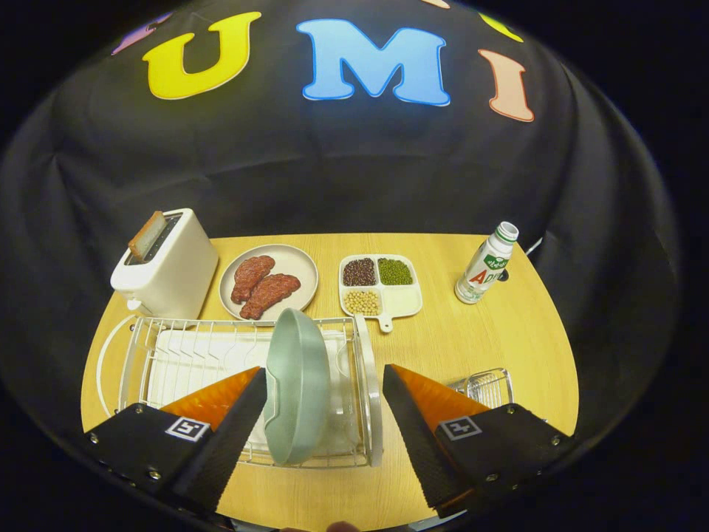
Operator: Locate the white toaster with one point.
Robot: 168,266
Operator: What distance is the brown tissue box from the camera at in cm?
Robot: I can't answer that: there isn't a brown tissue box in the photo.
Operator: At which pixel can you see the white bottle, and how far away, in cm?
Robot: 486,264, 37.1 centimetres
